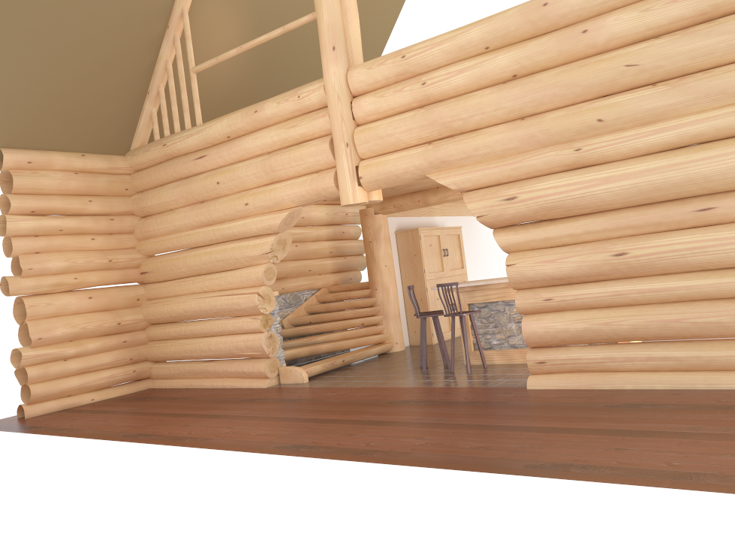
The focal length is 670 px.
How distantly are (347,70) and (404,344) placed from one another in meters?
5.98

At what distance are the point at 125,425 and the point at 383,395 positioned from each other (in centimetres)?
348

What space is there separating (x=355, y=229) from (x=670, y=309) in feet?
28.6

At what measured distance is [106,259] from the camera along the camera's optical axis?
1192cm

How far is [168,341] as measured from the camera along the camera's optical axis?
480 inches

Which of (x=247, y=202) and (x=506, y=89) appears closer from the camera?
(x=506, y=89)

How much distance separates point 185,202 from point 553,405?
747 cm

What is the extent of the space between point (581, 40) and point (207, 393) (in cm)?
758

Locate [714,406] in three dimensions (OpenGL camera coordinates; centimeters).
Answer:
(313, -118, -604)

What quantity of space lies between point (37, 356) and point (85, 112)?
4206 millimetres

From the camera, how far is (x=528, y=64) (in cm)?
778

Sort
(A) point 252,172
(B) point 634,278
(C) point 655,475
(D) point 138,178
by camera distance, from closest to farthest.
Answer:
(C) point 655,475 < (B) point 634,278 < (A) point 252,172 < (D) point 138,178

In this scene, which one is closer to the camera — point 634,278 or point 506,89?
point 634,278

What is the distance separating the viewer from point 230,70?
13.2 meters

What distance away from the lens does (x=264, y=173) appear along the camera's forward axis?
10.4 meters

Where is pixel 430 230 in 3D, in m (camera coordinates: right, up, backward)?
(1.32, 0.94, -13.96)

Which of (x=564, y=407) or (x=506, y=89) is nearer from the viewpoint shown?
(x=564, y=407)

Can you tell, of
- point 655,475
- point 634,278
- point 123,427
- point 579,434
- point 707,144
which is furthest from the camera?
point 123,427

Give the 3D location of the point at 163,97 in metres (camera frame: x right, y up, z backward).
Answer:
(-3.69, 3.23, -12.00)

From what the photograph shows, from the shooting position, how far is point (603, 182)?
7216 millimetres

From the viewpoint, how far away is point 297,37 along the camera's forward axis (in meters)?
13.9

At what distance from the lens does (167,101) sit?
12.5 meters

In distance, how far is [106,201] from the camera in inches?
474
